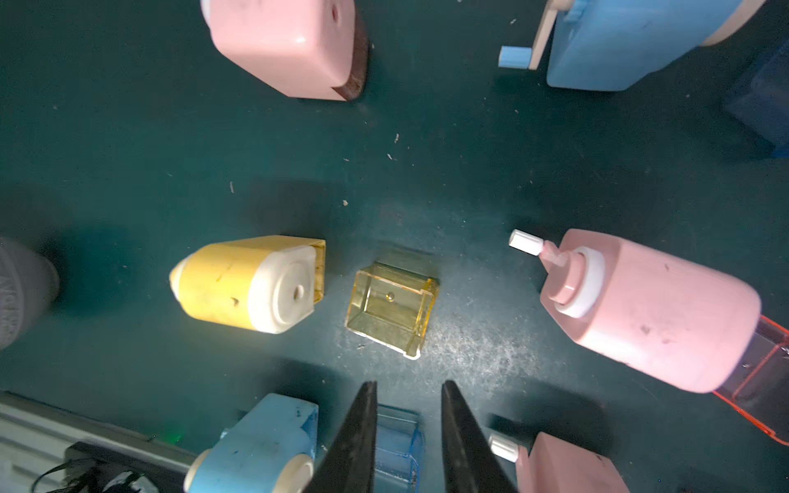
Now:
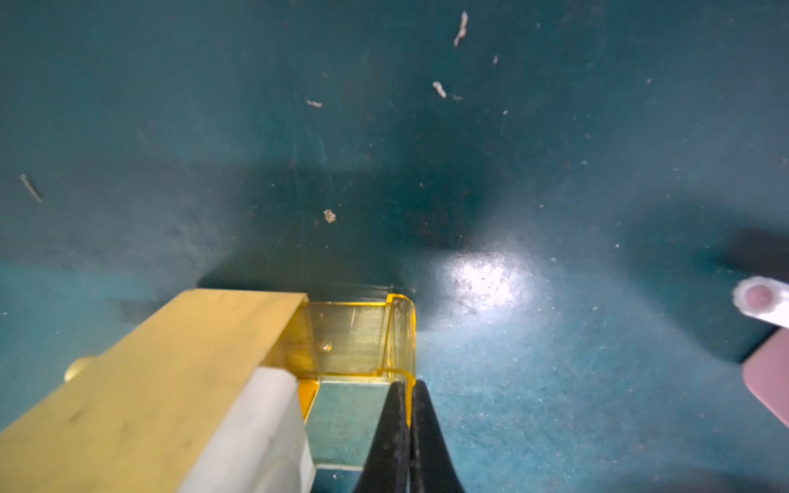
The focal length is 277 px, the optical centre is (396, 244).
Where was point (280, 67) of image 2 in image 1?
[331, 153]
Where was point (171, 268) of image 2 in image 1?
[268, 230]
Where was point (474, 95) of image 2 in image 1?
[396, 165]
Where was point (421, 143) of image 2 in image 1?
[377, 181]
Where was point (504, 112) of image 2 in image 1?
[407, 171]
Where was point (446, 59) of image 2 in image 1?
[386, 153]
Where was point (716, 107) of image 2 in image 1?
[481, 173]
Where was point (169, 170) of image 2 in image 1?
[282, 186]
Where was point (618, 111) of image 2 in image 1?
[447, 173]
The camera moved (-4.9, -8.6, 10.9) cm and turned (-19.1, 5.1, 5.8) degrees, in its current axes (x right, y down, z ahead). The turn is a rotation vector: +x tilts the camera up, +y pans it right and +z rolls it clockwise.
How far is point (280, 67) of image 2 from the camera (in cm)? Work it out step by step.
Match in image 1: (331, 153)
Lens distortion: small, but non-square pixels can throw off triangulation
Estimated depth ≈ 7.9 cm
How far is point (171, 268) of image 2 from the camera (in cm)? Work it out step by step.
Match in image 1: (268, 230)
Lens distortion: small
Without the rotation = (268, 230) rotated by (19.1, -5.1, -5.8) degrees = (220, 146)
Shift in y = 146 − 268 = -122 px
Pixels from centre = 146 − 244 = -98 px
Depth = (focal length × move down − pixels from centre × move ahead) / shift = (277 × (-8.6) − (-98) × 10.9) / (-122) = (-2382.2 − (-1068.2)) / (-122) = -1314 / (-122) = 10.8 cm
